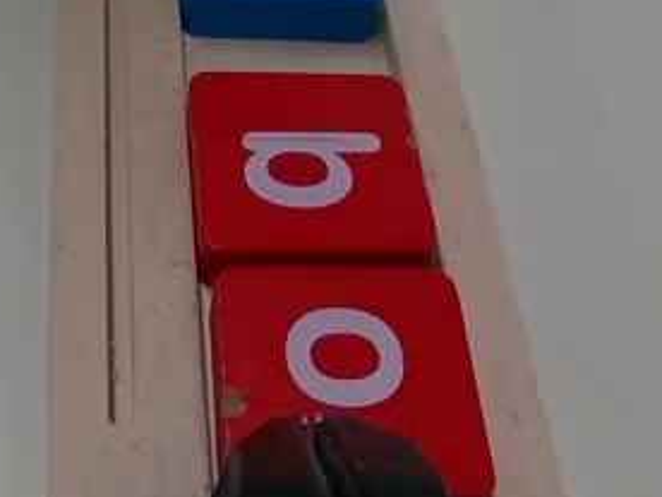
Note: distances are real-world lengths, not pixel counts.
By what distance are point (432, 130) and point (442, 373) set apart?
0.04 meters

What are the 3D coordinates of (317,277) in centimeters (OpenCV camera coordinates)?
(-0.2, 0.4, 11.3)

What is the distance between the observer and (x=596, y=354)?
0.464 ft

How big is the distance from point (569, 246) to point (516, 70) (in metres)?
0.04

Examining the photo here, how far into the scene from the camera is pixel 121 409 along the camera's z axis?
10.4 cm

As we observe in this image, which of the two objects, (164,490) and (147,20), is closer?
(164,490)

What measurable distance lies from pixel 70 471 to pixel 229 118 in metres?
0.05

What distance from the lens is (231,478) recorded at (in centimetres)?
8.1

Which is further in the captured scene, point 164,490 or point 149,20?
point 149,20

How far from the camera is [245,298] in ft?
0.36

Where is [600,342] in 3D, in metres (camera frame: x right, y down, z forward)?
(0.039, 0.014, 0.143)

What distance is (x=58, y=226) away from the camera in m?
0.12

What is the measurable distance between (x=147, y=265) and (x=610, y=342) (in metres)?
0.07

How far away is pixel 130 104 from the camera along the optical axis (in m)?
0.13

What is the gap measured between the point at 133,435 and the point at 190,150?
0.131 feet

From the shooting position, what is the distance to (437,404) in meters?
0.11

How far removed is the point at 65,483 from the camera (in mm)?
98

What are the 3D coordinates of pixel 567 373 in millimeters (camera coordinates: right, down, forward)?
(33, 18, 139)

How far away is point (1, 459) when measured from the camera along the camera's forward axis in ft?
0.38

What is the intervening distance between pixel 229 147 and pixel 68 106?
0.03 meters
